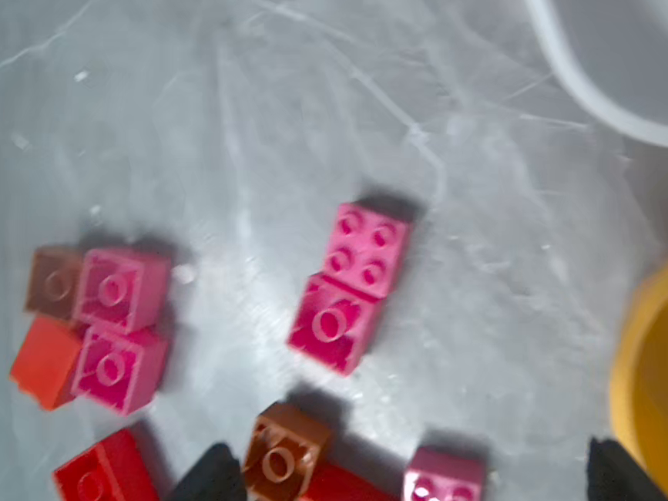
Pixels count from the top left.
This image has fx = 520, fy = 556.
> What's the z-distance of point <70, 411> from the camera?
The depth of point <70, 411> is 31.3 cm.
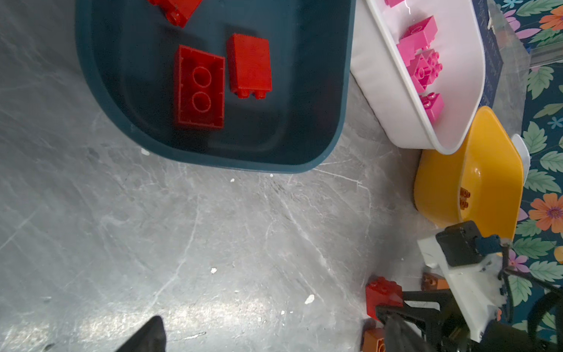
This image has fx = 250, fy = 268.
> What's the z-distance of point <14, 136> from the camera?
The depth of point <14, 136> is 14.5 cm.
